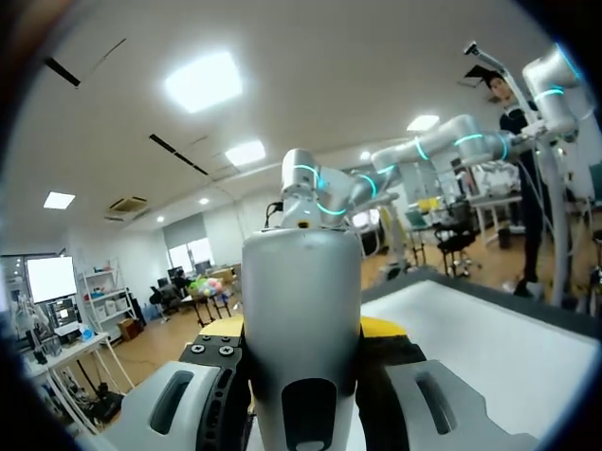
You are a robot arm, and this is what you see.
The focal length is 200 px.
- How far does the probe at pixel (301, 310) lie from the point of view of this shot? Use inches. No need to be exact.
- approximately 3 in
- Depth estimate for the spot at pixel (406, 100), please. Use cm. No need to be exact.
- approximately 246 cm
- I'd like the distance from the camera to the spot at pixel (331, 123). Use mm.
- approximately 2951 mm
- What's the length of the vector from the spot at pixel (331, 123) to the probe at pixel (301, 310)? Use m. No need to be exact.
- approximately 3.38 m
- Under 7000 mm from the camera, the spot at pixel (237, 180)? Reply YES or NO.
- YES
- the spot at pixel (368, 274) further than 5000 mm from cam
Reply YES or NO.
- NO
